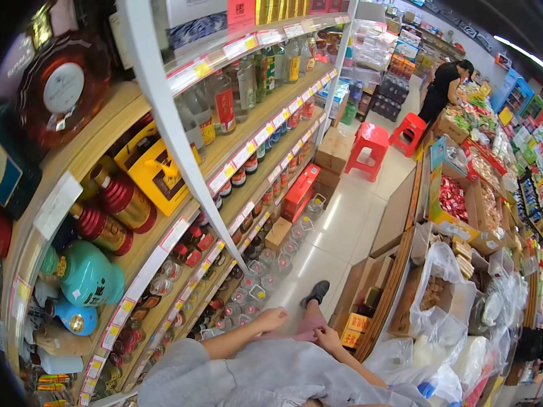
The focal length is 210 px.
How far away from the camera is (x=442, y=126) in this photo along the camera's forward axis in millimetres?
1586

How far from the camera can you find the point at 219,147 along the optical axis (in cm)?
56.7

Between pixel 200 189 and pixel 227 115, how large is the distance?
219 mm

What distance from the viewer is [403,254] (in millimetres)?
933

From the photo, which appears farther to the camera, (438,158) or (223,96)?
(438,158)

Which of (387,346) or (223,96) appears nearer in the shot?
(223,96)

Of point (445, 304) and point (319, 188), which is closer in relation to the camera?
point (445, 304)

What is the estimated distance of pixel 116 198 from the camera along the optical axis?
31.9cm

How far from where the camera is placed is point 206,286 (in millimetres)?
923

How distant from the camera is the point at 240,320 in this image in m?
1.265

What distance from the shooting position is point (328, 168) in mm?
1421

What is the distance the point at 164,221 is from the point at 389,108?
2983 mm

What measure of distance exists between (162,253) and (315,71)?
3.069 ft

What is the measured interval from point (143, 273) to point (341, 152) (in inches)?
51.60

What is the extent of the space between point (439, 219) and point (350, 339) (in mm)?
801

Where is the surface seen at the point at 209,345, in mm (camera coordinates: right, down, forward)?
(-179, 388, 466)

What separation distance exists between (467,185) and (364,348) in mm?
1183

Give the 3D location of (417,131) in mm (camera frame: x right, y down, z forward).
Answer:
(1663, -855, 1876)

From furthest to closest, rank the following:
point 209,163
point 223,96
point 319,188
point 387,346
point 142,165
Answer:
point 319,188 → point 387,346 → point 209,163 → point 223,96 → point 142,165

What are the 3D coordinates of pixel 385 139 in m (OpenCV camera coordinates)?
(1.094, -0.632, 1.764)

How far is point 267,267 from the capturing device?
1.524 meters

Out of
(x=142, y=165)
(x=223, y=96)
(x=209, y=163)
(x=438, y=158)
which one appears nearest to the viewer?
(x=142, y=165)

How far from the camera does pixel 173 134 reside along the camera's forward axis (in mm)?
303
